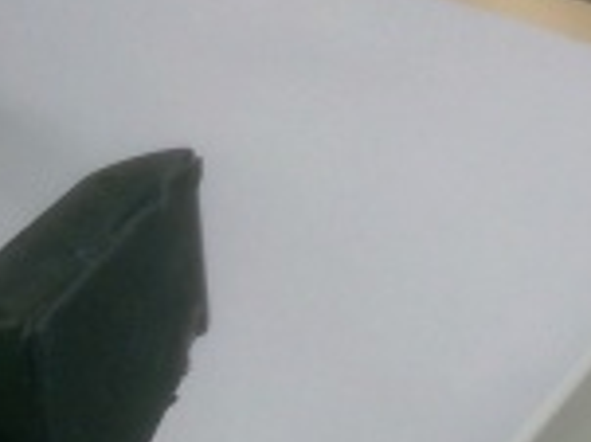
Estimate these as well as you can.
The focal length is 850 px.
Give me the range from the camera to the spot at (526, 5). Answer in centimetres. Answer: Roughly 55.6 cm.
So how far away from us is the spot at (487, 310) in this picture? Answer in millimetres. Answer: It's about 308 mm away.
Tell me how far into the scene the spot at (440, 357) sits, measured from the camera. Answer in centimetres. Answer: Its depth is about 29.4 cm.
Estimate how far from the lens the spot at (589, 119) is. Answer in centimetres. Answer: That's 40.6 cm.
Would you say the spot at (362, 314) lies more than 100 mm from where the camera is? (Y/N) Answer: Y
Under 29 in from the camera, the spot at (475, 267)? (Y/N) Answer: Y
